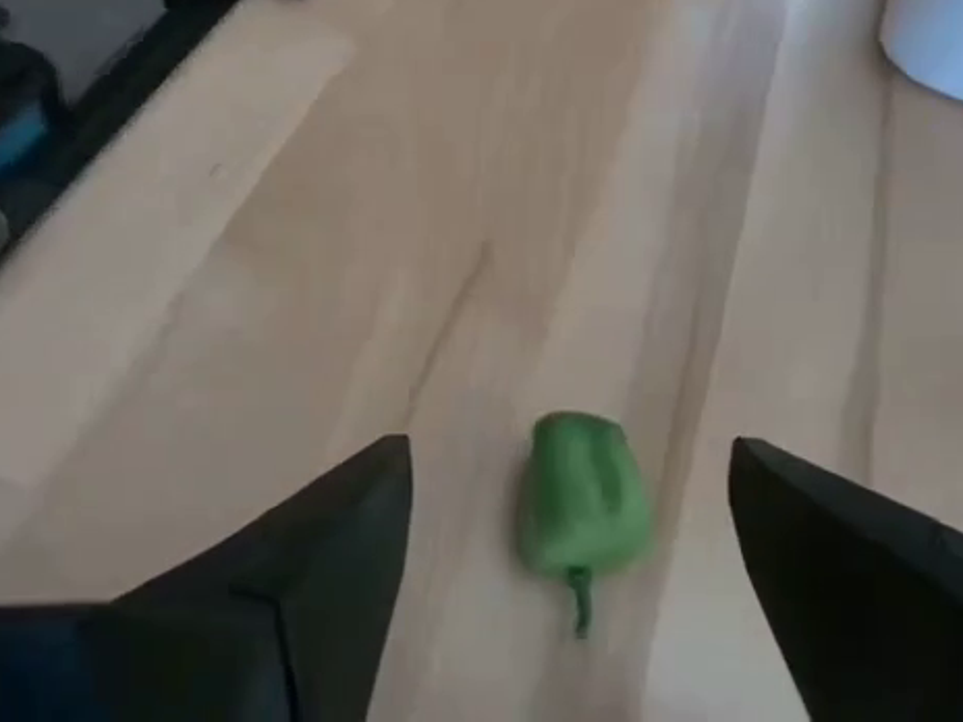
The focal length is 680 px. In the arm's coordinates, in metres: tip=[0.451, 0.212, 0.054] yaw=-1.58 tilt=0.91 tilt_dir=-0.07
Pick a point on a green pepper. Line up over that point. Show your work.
Green pepper: pixel (584, 534)
Where the gripper would land: (549, 531)
Gap right in the image ≈ 0.007 m
Gap up in the image ≈ 0.000 m
Image right, in the arm's axes = (cos(yaw), sin(yaw)) = (cos(-1.58), sin(-1.58)) = (-0.009, -1.000)
Image up, in the arm's axes = (-sin(yaw), cos(yaw)) = (1.000, -0.009)
Move = gap right × image right + gap up × image up = 0.007 × (-0.009, -1.000) + 0.000 × (1.000, -0.009) = (0.000, -0.007) m
Target = tip + move = (0.451, 0.212) + (0.000, -0.007) = (0.451, 0.205) m
Length of the move = √(0.000² + (-0.007)²) = 0.007 m
Lined up to begin with (within 0.02 m)? 0.007 < 0.02, so yes
